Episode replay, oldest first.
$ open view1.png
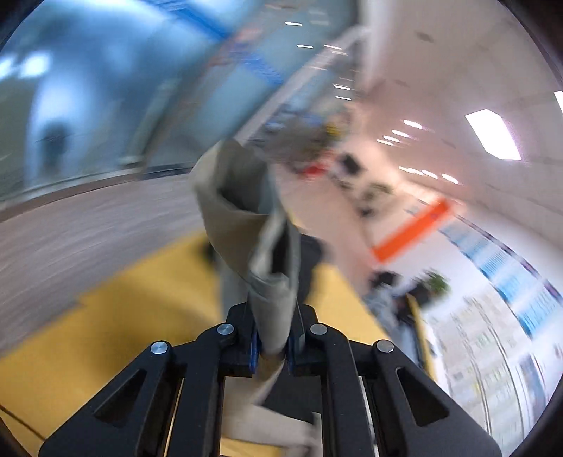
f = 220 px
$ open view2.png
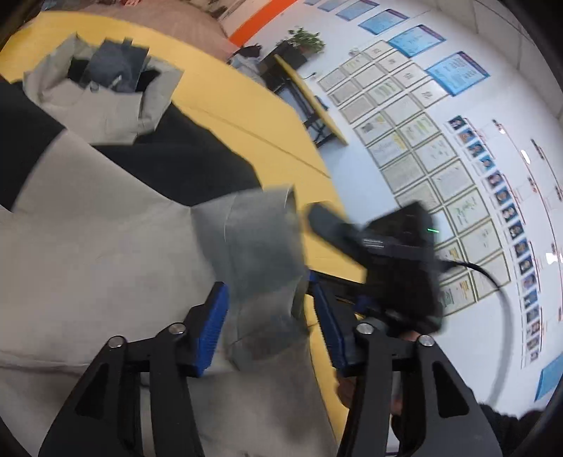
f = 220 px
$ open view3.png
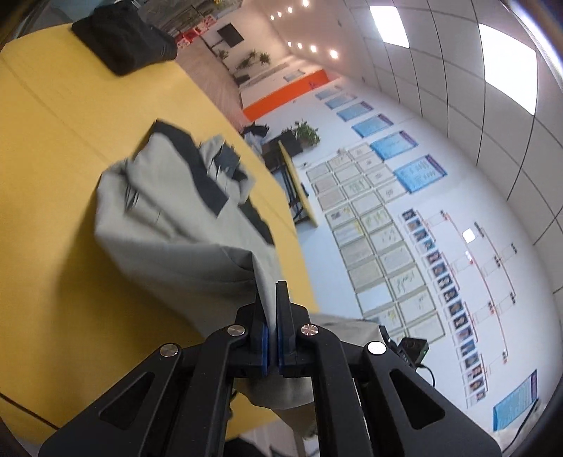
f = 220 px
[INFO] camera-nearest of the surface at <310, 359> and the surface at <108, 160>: surface at <310, 359>
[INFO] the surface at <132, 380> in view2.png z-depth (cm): 5.6
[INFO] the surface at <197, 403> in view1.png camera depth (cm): 4.4
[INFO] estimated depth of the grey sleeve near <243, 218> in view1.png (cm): 9.0
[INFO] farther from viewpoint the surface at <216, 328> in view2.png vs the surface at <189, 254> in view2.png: surface at <189, 254> in view2.png
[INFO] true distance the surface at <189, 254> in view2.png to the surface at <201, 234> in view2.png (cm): 2.2
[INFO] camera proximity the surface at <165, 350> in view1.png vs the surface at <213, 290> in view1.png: surface at <165, 350> in view1.png
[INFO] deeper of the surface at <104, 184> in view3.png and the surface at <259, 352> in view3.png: surface at <104, 184> in view3.png
